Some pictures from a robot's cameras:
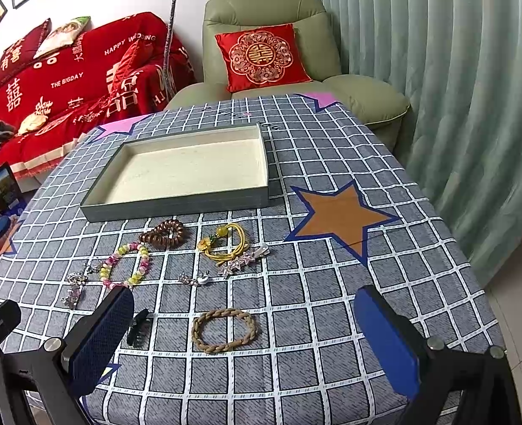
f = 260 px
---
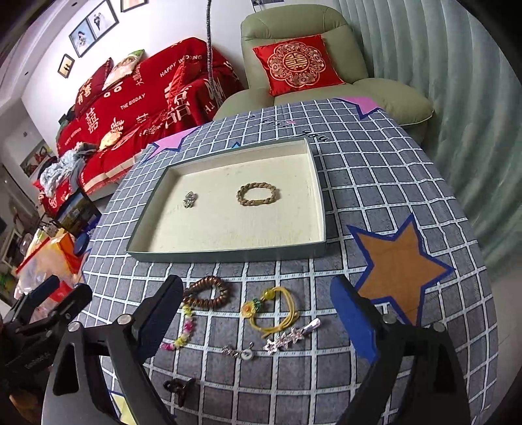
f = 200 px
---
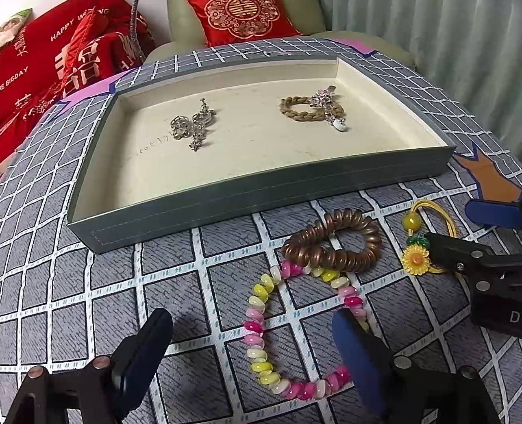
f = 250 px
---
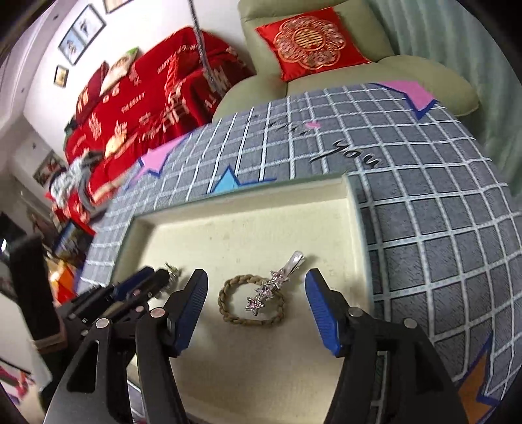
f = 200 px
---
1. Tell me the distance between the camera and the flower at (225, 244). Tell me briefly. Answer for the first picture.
Maybe 0.313 metres.
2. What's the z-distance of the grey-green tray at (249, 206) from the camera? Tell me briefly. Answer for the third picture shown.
Roughly 0.151 metres.
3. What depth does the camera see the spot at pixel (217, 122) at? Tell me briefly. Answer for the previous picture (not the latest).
Approximately 0.225 metres.
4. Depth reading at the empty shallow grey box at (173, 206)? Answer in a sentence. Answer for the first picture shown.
I'd estimate 0.343 metres.
